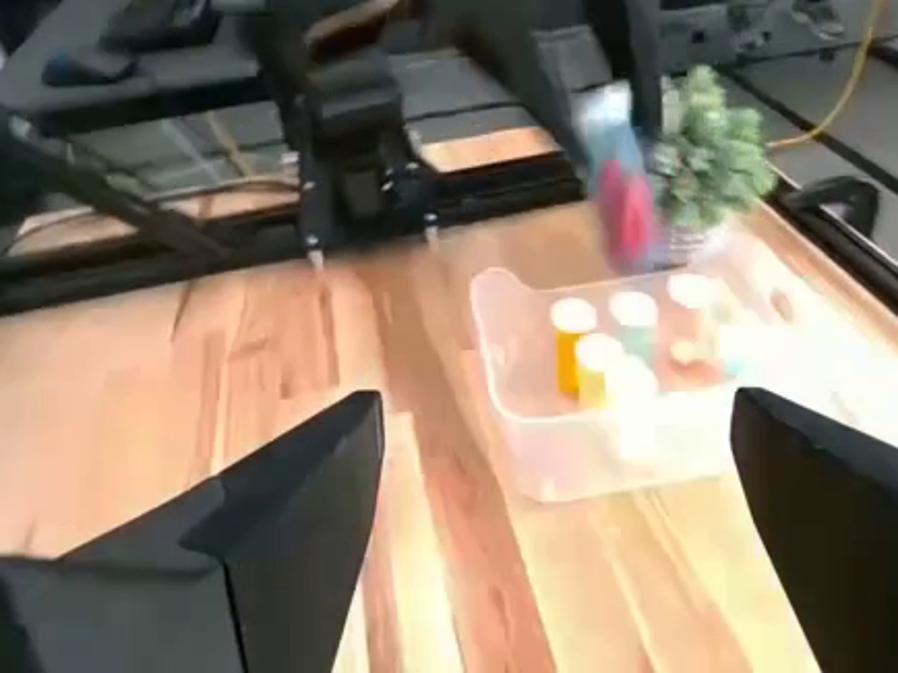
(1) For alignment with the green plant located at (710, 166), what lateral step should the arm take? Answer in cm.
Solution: Right 13.8 centimeters
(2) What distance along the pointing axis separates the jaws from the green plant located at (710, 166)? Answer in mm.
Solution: 389 millimeters
